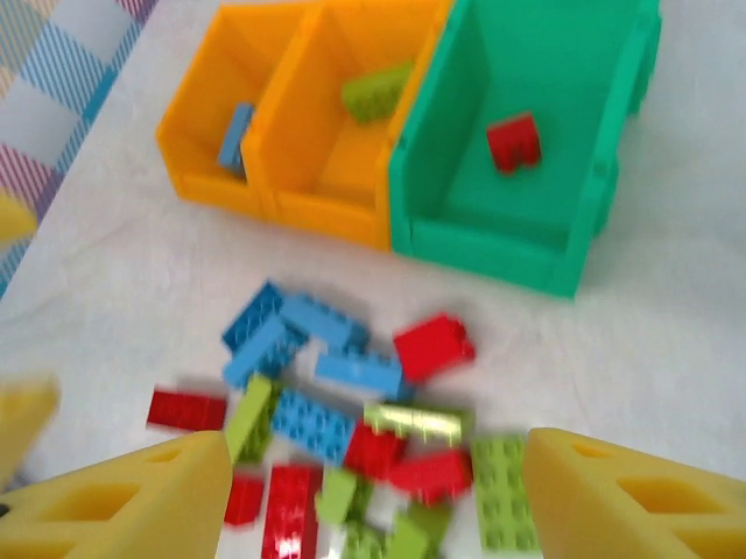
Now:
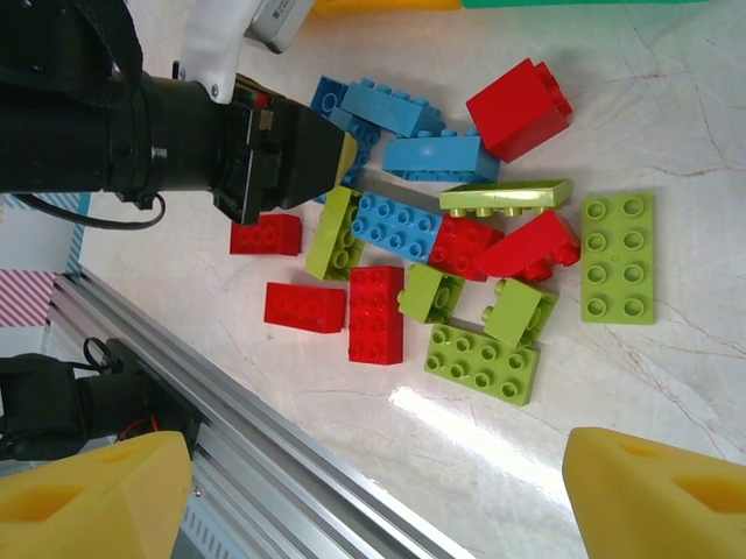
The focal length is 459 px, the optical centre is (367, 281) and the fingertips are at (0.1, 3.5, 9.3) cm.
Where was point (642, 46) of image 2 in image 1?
[529, 316]
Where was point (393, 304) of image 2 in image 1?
[310, 506]
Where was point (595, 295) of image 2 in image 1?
[490, 525]
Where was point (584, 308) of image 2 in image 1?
[483, 537]
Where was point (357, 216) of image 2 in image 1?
[276, 410]
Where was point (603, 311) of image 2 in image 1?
[498, 543]
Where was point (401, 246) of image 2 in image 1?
[318, 448]
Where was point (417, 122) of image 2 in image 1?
[347, 340]
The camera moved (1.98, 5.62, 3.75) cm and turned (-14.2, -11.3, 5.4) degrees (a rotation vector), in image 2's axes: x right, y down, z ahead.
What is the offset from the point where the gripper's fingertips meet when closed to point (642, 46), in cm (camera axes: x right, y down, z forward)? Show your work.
In image 1: (529, 316)
Lens distortion: small
Corrected for the turn = (529, 316) rotated by (14.2, 11.3, -5.4) degrees = (641, 177)
Disparity in y = 177 - 46 = 131 px
Pixels from centre = 177 - 281 = -104 px
Depth = (focal length * move down - pixels from centre * move ahead) / disparity = (459 * 5.62 - (-104) * 3.75) / 131 = (2579.58 - (-390)) / 131 = 2969.58 / 131 = 22.7 cm
Right of the camera ~ 13.8 cm
Down from the camera ~ -11.8 cm
Offset = (right, down, depth) - fingertips = (13.8, -11.8, 22.7) - (0.1, 3.5, 9.3) = (13.7, -15.3, 13.4) cm
If I closed now, would that point be between the fingertips? no
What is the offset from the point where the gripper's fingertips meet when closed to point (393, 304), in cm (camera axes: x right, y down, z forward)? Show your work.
In image 1: (310, 506)
Lens distortion: small
Corrected for the turn = (310, 506) rotated by (14.2, 11.3, -5.4) degrees = (417, 377)
Disparity in y = 377 - 304 = 73 px
Pixels from centre = 377 - 281 = 96 px
Depth = (focal length * move down - pixels from centre * move ahead) / disparity = (459 * 5.62 - 96 * 3.75) / 73 = (2579.58 - 360) / 73 = 2219.58 / 73 = 30.4 cm
Right of the camera = (x - centre x) * depth / focal length = (393 - 367) * 30.4 / 459 = 1.7 cm
Down from the camera = (y - centre y) * depth / focal length = (304 - 281) * 30.4 / 459 = 1.5 cm
Offset = (right, down, depth) - fingertips = (1.7, 1.5, 30.4) - (0.1, 3.5, 9.3) = (1.6, -2.0, 21.1) cm
If I closed now, would that point be between the fingertips? no
